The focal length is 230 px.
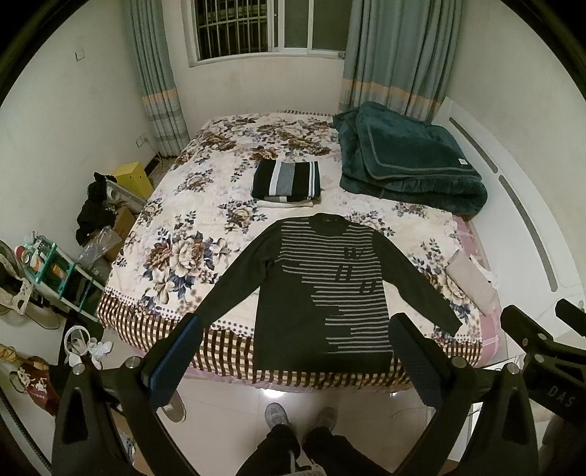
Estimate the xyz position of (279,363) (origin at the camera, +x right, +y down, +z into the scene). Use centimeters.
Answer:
(-4.6, 35.3, 62.5)

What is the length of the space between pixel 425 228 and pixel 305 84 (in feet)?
4.837

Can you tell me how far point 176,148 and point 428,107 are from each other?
2432 mm

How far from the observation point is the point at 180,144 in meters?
1.927

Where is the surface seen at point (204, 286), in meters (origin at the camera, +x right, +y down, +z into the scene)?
(-0.326, 0.139, 0.765)

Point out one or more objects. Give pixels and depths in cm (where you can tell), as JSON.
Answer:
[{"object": "folded striped garment", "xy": [288, 179], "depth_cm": 95.5}, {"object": "beige pouch", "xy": [472, 286], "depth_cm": 71.4}, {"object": "rack", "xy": [55, 271]}, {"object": "folded teal blanket", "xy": [407, 164], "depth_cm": 85.6}]

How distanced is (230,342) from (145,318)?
1.185 feet

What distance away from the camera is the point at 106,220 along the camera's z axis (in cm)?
127.9

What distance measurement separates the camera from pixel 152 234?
904 mm

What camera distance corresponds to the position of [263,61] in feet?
4.409

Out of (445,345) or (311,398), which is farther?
(311,398)

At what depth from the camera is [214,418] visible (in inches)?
35.01

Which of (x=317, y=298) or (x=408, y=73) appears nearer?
(x=317, y=298)

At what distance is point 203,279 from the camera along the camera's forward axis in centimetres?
78.1

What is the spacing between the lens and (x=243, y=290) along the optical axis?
0.749 meters

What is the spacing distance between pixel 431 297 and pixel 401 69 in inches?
64.83

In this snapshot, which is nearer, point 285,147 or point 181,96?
point 285,147

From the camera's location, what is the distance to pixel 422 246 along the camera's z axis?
844 millimetres
